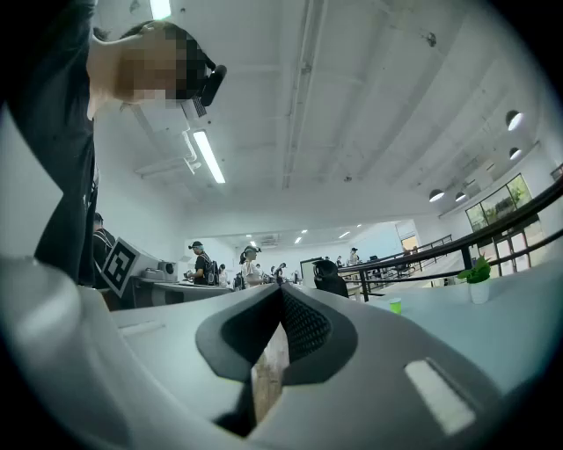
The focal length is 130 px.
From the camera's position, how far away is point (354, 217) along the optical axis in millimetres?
3696

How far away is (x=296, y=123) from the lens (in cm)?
204.3

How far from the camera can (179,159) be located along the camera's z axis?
5.778 feet

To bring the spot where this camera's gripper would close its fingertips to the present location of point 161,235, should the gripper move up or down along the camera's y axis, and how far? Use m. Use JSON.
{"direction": "down", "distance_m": 0.278}

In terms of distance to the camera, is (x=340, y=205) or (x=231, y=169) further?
(x=340, y=205)

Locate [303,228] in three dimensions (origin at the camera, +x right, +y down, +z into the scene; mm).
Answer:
(577, 223, 3520)

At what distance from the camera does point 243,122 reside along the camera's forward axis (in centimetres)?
197.5

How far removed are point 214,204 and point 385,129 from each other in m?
4.798

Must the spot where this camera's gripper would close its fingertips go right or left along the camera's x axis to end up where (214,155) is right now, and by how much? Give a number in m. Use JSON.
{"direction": "left", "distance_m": 1.048}

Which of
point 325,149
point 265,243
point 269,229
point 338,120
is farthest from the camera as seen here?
point 265,243

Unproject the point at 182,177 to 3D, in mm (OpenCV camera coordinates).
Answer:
(-2382, -1041, 2659)

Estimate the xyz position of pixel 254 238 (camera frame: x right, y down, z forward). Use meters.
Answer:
(-1.133, 0.738, 5.346)

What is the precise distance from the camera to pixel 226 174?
3.061 m

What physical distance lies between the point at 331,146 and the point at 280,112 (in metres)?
1.481

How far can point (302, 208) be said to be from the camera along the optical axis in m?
3.656

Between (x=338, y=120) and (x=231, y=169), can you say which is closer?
(x=338, y=120)

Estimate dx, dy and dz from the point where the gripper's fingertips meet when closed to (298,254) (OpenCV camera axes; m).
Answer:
(0.672, 1.330, 5.203)

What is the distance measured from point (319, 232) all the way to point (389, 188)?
10.150ft

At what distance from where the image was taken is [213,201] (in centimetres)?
355.8

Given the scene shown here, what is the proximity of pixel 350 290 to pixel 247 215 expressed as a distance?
2897mm

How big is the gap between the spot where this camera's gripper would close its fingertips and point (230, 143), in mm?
2893

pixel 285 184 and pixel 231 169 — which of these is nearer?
pixel 231 169

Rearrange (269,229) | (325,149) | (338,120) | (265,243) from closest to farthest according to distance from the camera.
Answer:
(338,120), (325,149), (269,229), (265,243)

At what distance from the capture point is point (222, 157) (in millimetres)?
2571

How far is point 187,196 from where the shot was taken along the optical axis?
3.249 m

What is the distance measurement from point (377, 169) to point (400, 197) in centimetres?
168.5

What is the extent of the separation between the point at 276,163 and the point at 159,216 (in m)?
2.946
